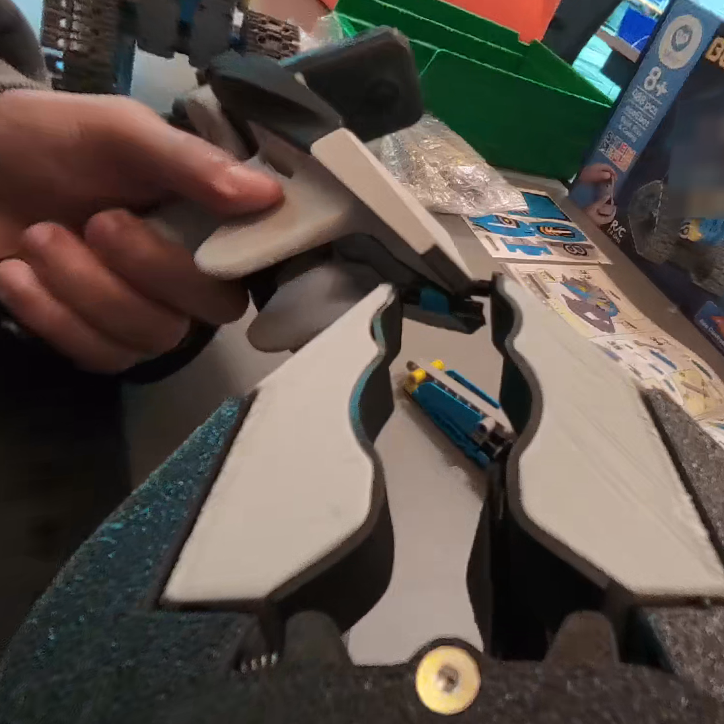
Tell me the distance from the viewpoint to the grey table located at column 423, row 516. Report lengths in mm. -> Approximately 248 mm
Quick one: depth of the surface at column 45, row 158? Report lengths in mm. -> Approximately 191 mm
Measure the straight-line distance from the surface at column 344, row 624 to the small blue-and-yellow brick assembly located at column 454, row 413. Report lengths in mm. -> Approximately 206 mm
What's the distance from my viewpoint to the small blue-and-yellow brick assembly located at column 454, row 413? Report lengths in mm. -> Approximately 277 mm
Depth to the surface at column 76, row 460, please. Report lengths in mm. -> Approximately 204 mm
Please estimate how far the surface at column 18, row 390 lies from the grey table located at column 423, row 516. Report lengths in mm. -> Approximately 165 mm
